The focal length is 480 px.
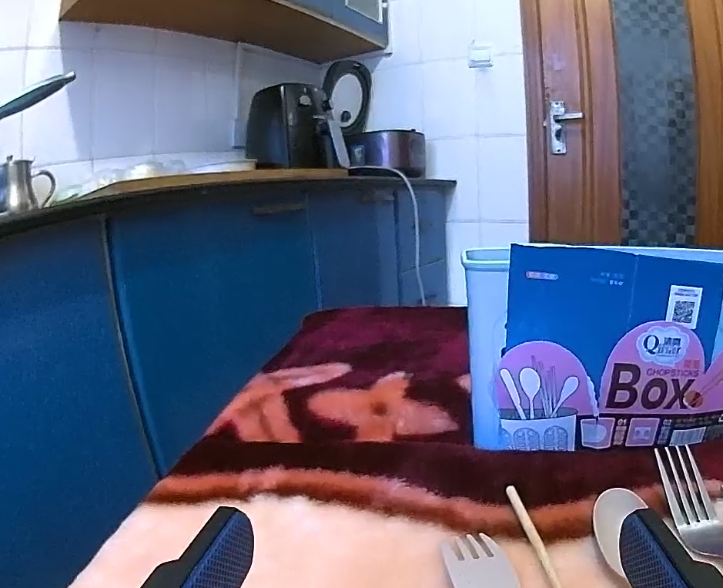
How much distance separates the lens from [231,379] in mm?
793

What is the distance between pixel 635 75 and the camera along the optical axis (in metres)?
1.216

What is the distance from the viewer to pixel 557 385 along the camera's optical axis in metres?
0.229

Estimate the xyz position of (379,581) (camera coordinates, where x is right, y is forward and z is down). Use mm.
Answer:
(4, 161, 111)

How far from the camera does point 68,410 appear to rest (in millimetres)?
525

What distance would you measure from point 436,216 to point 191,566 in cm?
154.7

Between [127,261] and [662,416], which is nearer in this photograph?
[662,416]

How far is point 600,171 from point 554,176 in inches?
5.86

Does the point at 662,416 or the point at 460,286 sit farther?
the point at 460,286

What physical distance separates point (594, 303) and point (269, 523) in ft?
0.636

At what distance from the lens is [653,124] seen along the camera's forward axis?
4.019 ft

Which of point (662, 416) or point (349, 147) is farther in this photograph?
point (349, 147)

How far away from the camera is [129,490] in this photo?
59.9 centimetres

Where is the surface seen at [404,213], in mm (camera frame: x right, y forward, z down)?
(118, 1348, -232)

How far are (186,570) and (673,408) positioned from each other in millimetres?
251

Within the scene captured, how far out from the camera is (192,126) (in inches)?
50.39

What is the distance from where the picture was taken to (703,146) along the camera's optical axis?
1155 mm

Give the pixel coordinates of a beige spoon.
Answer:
[614, 530]

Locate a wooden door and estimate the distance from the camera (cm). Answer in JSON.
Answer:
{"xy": [644, 83], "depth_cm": 120.8}
